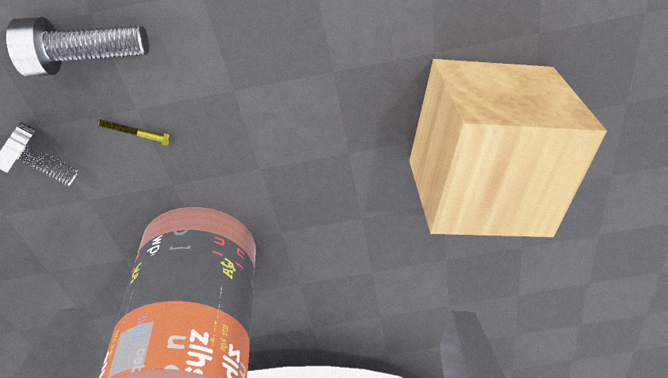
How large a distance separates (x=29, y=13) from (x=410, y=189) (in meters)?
0.163

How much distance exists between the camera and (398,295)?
0.951 ft

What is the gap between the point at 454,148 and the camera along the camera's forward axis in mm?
173

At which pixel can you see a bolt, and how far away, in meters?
(135, 131), 0.209 meters

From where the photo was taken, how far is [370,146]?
8.87 inches

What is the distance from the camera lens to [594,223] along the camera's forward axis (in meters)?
0.264

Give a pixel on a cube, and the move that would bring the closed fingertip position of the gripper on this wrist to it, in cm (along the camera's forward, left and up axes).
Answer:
(500, 149), offset (5.5, -6.7, 4.3)

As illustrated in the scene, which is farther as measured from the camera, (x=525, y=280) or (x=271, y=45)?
(x=525, y=280)

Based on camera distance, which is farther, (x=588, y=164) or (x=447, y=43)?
(x=447, y=43)

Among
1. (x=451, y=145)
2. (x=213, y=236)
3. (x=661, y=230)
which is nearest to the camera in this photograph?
(x=451, y=145)

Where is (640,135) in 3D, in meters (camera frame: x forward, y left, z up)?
(0.231, -0.133, 0.023)

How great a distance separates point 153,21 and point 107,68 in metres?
0.026

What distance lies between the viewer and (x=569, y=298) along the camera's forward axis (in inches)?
11.88

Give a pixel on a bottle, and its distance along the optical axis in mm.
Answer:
[187, 300], 200 mm

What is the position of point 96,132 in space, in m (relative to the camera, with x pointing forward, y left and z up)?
(0.212, 0.095, 0.023)

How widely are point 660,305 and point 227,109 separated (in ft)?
0.901

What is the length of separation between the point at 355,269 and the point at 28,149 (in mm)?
157

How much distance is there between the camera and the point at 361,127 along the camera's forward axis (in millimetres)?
219

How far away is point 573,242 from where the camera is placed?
0.272 m

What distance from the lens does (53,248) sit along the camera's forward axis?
251 mm
